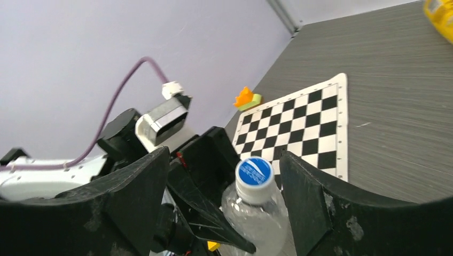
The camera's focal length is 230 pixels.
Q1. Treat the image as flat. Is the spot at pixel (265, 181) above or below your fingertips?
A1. The spot at pixel (265, 181) appears below the fingertips in the image.

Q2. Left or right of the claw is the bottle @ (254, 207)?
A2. Going by the photo, right.

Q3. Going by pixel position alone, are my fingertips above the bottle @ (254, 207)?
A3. Yes.

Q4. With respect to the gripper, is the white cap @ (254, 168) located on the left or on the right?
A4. Looks like right.

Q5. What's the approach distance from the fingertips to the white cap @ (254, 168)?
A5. Looks like 0.008m.

